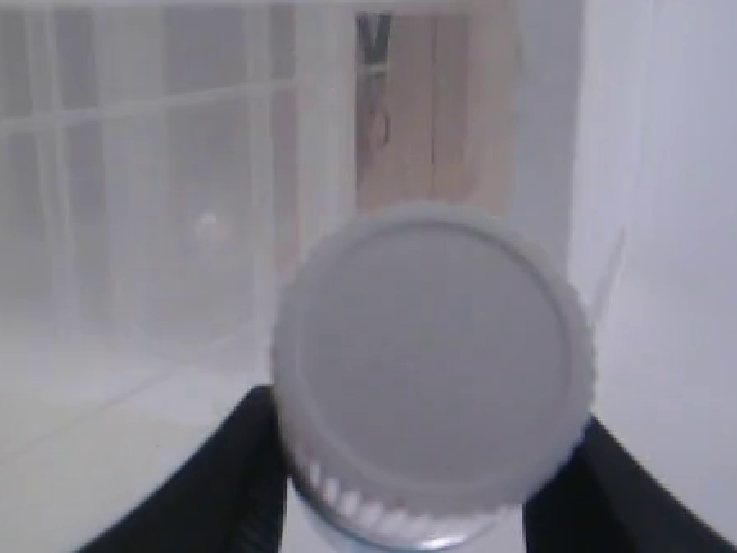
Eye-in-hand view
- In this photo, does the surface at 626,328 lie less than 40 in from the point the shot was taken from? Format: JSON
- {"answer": true}
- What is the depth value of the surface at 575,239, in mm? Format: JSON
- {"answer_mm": 204}
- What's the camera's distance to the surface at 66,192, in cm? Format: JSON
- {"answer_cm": 28.9}
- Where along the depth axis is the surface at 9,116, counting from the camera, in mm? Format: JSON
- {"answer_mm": 285}
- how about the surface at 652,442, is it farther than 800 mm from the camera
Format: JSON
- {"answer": false}
